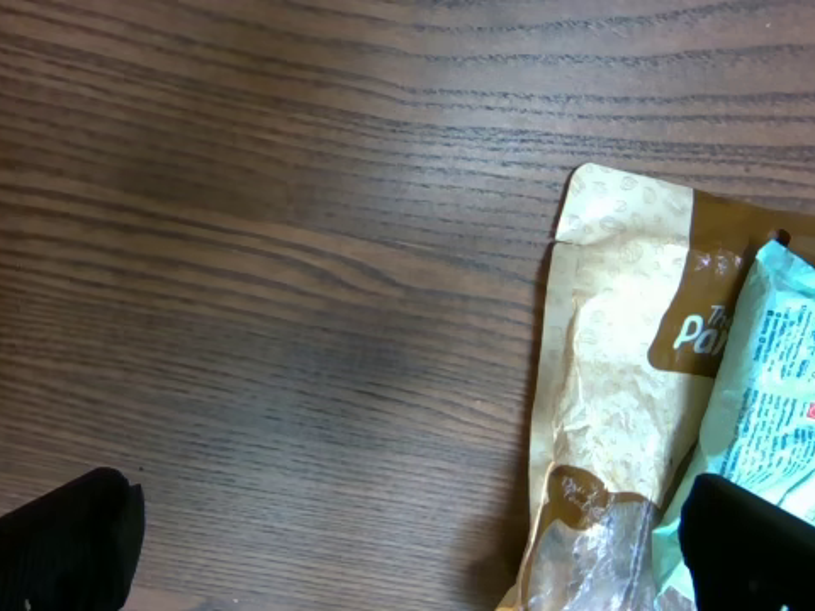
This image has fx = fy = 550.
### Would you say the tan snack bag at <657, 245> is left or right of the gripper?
Hmm, right.

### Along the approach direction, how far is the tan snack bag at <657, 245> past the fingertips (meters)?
0.107 meters or so.

